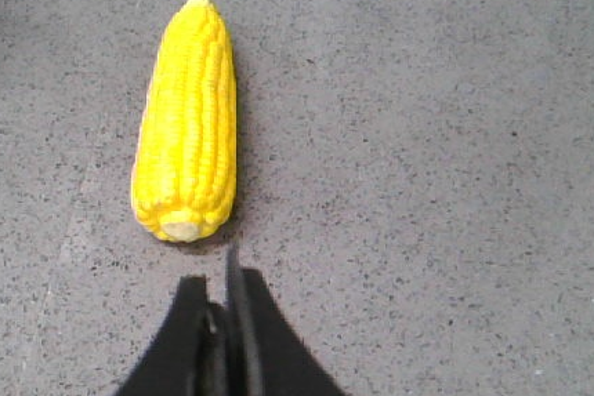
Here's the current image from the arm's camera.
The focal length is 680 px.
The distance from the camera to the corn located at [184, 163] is thirteen inches.
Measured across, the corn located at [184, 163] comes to two inches.
